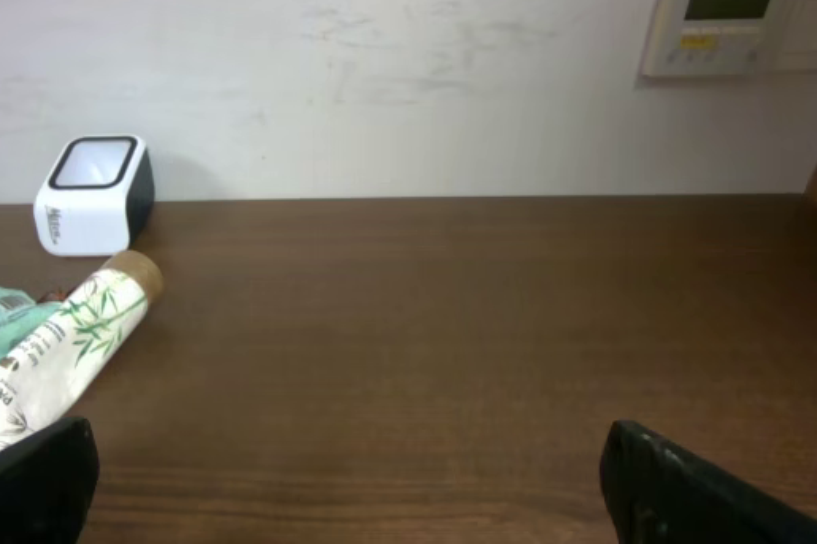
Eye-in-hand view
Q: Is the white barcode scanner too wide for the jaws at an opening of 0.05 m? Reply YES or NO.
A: YES
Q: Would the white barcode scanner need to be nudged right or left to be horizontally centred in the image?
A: Right
